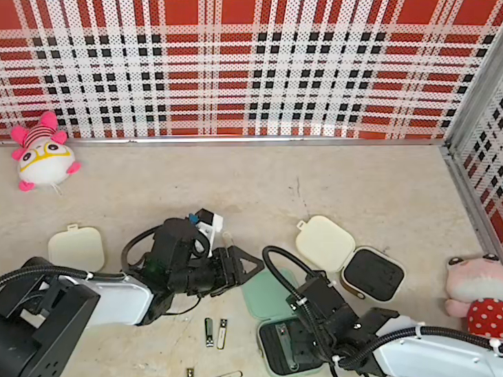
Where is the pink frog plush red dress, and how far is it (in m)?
(484, 292), 0.919 m
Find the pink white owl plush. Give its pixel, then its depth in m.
(44, 155), 1.104 m
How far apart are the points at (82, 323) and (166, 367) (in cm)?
40.4
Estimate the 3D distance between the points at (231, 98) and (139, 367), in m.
0.649
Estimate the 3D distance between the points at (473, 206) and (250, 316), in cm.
61.7
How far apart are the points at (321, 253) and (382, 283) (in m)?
0.127
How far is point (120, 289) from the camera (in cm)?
65.2
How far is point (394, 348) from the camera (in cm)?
59.4
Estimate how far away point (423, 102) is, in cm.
119.6
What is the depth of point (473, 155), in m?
1.210
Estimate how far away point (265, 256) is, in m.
0.772
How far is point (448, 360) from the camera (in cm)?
53.5
